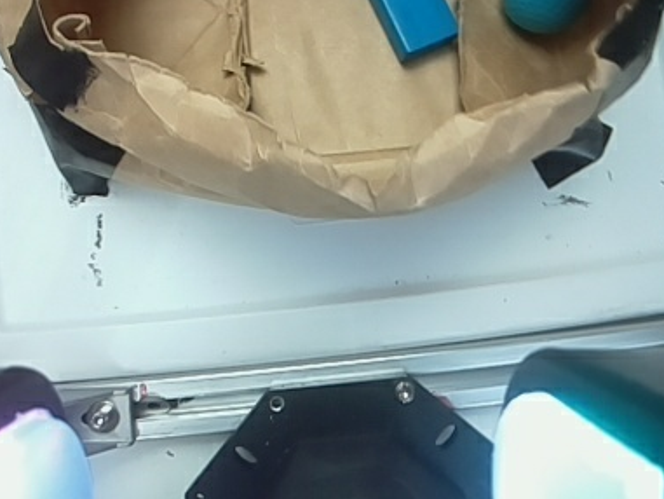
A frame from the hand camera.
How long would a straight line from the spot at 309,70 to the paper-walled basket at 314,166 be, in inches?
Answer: around 5.6 in
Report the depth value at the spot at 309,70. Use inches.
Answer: around 11.0 in
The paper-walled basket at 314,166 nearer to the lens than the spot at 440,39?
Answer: yes
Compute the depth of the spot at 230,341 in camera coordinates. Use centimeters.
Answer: around 28.2 cm
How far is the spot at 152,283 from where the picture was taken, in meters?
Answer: around 0.280 m
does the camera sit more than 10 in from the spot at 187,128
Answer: no
